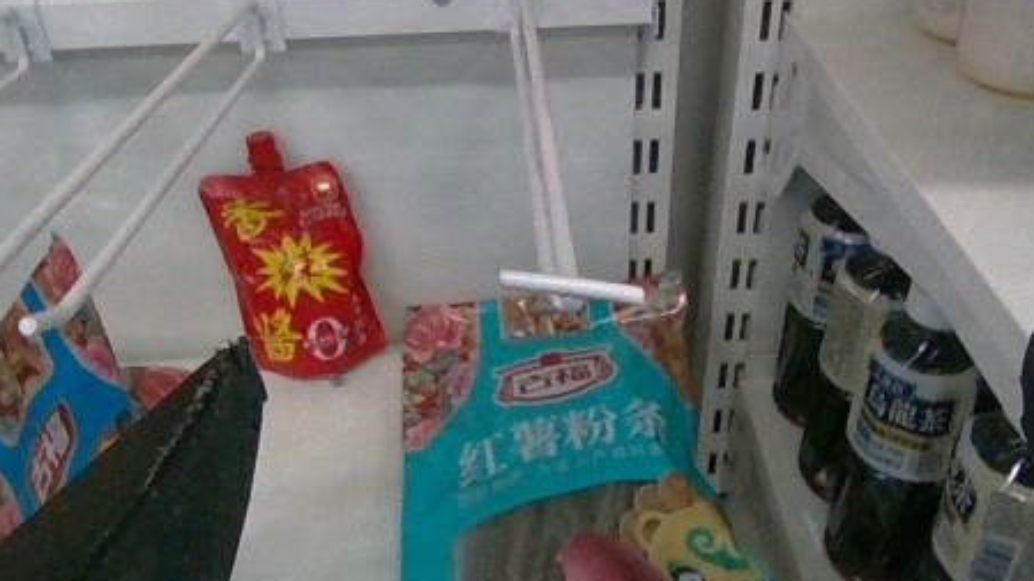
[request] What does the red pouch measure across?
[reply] about 8.8 cm
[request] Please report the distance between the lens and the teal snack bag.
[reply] about 47.4 cm
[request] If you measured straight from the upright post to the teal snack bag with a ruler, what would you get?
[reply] about 29.9 cm
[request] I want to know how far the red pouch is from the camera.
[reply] about 60.9 cm
